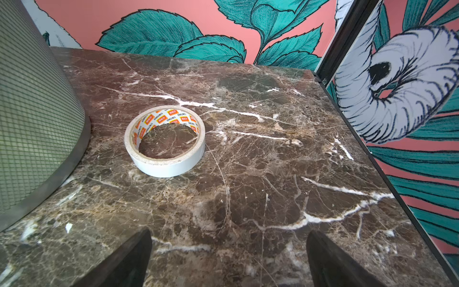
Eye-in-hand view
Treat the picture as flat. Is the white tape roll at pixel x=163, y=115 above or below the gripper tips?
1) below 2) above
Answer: 2
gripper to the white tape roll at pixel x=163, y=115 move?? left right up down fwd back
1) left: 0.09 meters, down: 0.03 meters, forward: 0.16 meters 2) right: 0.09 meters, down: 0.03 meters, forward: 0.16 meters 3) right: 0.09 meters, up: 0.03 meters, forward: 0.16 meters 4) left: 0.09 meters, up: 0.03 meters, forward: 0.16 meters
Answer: 4
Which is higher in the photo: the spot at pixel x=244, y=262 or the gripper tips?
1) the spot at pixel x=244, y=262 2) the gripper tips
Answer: 2
